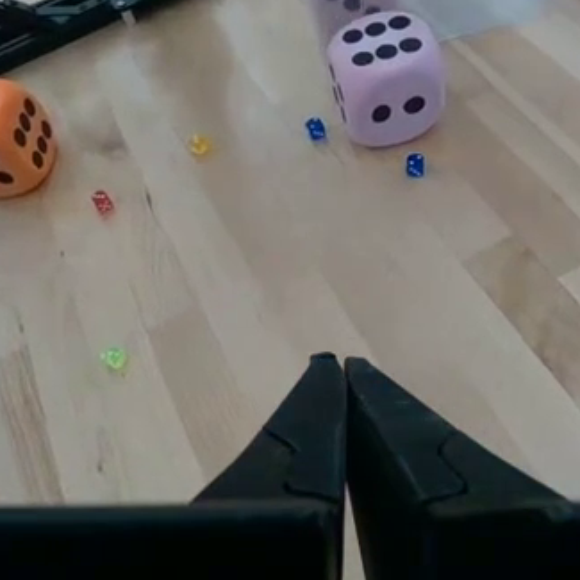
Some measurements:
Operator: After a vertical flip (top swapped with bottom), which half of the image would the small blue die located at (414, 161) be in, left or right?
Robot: right
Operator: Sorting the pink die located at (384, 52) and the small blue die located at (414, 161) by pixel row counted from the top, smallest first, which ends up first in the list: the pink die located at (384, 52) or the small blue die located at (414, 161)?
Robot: the pink die
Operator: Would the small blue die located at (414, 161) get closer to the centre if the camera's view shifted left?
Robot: no
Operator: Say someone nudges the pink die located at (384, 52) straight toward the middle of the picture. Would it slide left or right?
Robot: left
